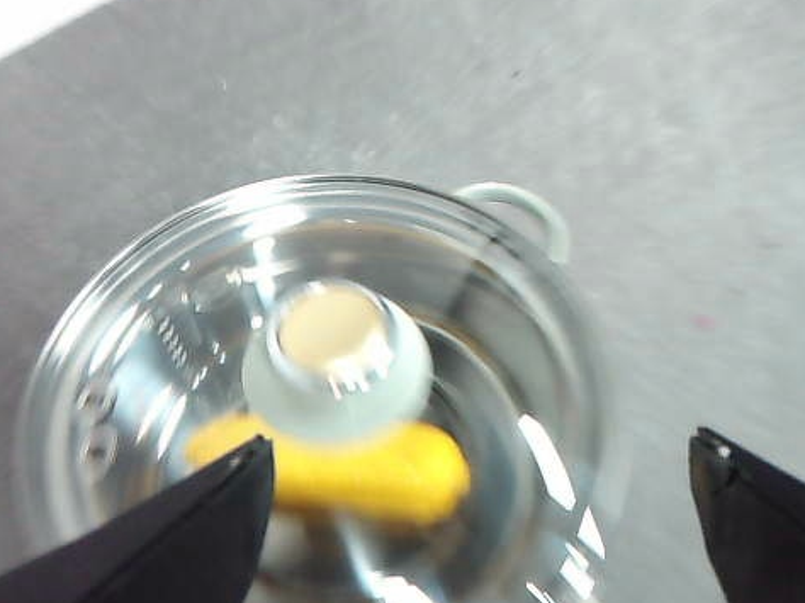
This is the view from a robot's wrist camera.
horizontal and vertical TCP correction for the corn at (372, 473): Left 5.1 cm; down 12.7 cm.
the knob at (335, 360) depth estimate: 27.3 cm.
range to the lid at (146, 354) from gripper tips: 26.3 cm.
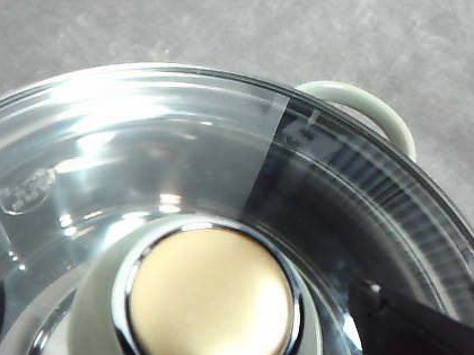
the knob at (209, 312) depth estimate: 12.2 cm.
